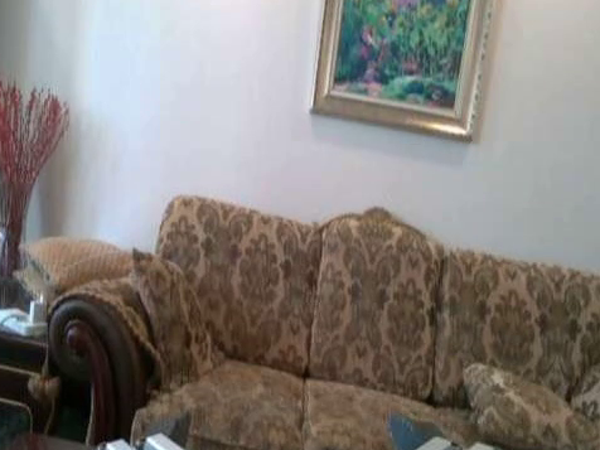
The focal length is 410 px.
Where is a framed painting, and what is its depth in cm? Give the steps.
Location: (402, 43)
Edge pixels: (321, 40), (483, 60)
Size in pixels = sqrt((483 - 321)^2 + (60 - 40)^2) = 163 px
Actual size: about 75.9 cm
Depth = focal length * actual size / size in pixels = 410 * 75.9 / 163 = 190.9 cm
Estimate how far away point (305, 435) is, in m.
1.228
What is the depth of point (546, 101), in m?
1.928
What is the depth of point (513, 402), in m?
1.363
